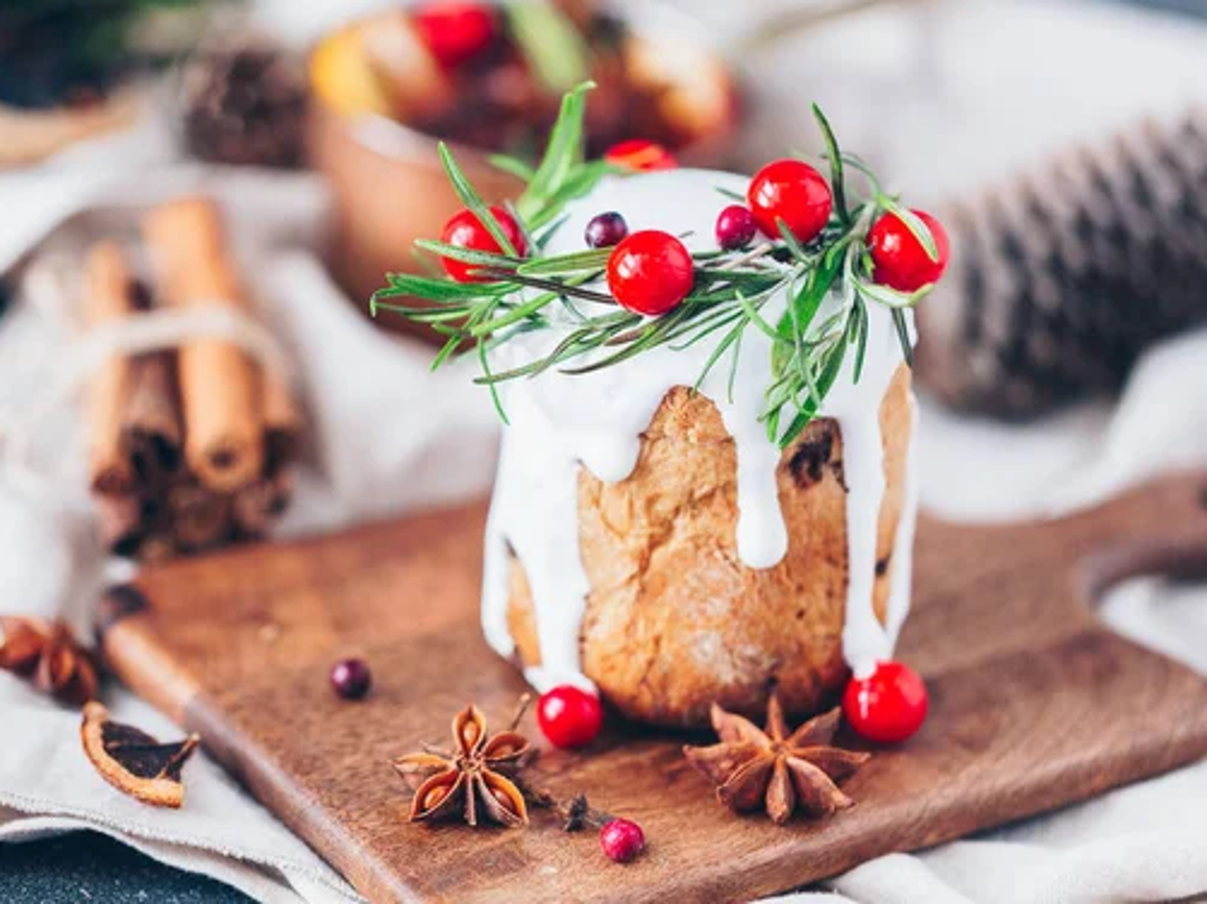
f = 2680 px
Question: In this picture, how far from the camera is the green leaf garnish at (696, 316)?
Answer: About 17.2 inches from the camera.

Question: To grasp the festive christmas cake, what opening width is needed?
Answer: Maybe 2.7 inches.

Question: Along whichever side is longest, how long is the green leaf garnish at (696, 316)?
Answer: It comes to about 3.3 inches.

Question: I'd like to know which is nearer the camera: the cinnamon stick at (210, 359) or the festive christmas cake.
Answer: That would be the festive christmas cake.

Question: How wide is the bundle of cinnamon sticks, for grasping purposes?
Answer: I'd say 1.6 inches.

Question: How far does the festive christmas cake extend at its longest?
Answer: 4.3 inches.

